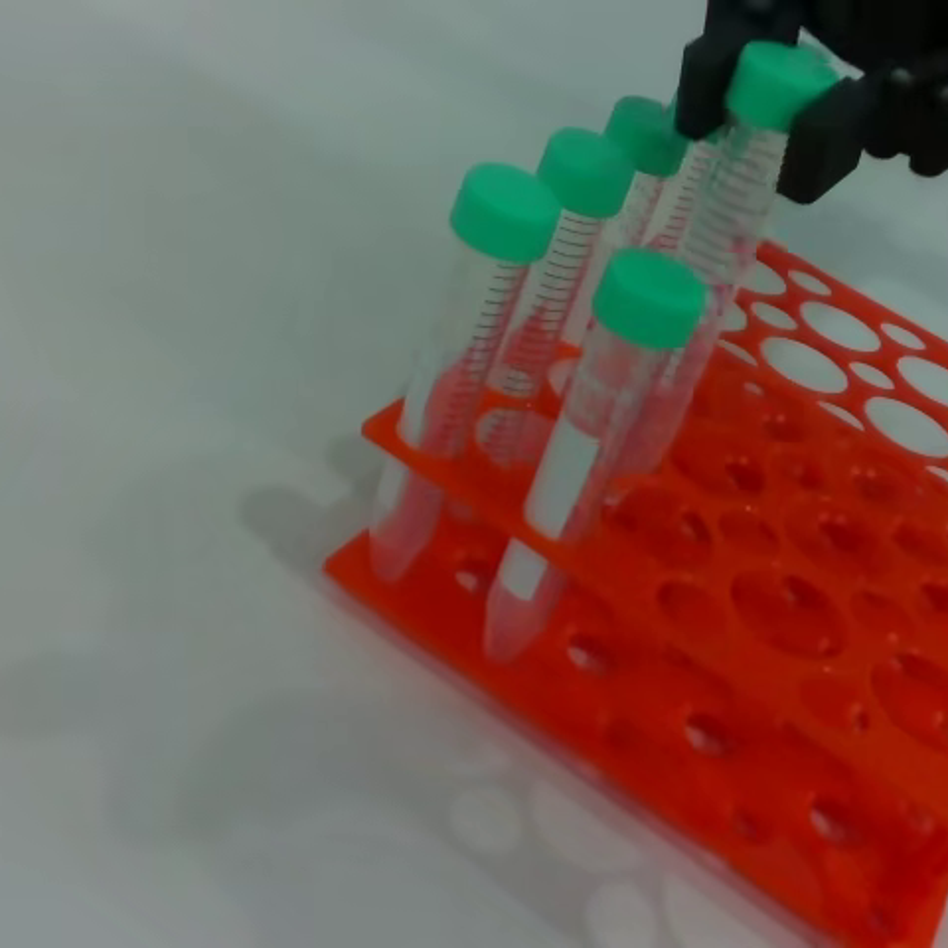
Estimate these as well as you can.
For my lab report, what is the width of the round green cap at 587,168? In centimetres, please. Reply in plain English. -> The real width of the round green cap at 587,168 is roughly 1.9 cm.
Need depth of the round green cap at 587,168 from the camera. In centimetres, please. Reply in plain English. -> The round green cap at 587,168 has a depth from the camera of 25.7 cm.
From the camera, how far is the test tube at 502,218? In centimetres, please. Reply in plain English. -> From the viewpoint of this photo, the test tube at 502,218 is 22.9 cm away.
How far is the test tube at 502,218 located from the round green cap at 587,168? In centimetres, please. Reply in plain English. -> A straight line from the test tube at 502,218 to the round green cap at 587,168 would be 3.7 cm long.
